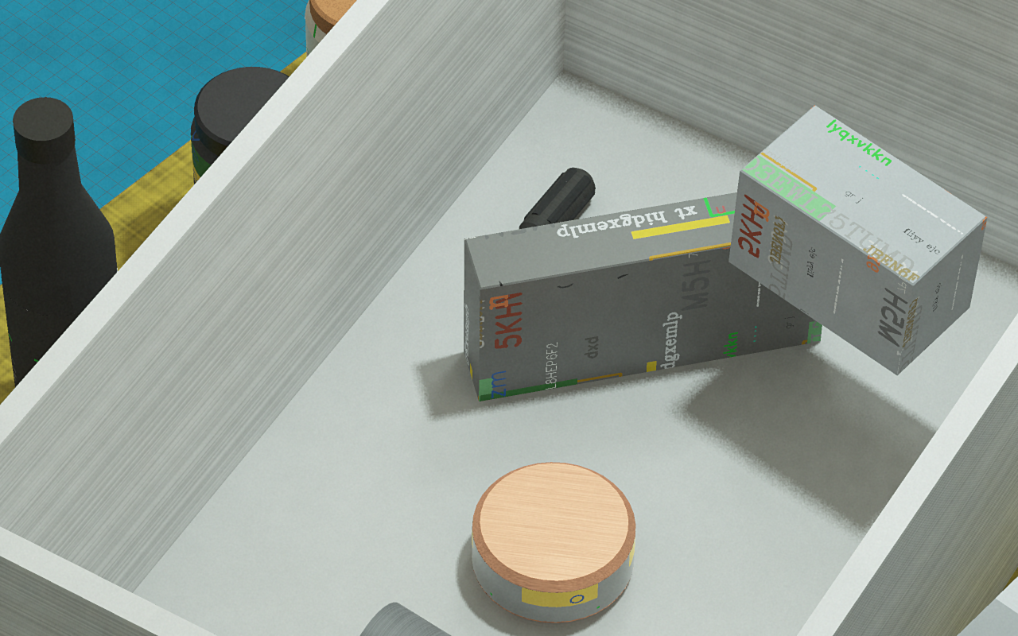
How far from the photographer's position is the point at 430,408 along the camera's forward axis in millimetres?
2246

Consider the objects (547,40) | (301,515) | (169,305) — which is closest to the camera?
(169,305)

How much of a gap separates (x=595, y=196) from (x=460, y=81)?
0.396 ft

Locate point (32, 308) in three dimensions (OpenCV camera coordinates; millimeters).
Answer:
(-245, -5, 2138)

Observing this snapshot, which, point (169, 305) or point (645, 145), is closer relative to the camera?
point (169, 305)

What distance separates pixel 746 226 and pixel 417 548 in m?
0.242

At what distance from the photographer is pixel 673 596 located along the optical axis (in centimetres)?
216.6

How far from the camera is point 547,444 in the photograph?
7.320 ft

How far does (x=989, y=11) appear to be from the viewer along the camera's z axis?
2.191 metres

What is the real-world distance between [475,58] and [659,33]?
122 mm

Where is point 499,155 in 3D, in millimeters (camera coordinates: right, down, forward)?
(-5, -93, 2368)

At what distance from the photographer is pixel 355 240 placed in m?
2.236

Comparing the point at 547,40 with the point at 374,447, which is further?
the point at 547,40

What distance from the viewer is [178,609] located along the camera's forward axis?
84.90 inches

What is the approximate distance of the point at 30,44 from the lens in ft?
12.176

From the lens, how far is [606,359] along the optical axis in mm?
2247

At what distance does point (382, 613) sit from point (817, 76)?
1.405ft

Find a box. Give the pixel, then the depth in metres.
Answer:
(856, 239), 2.106 metres
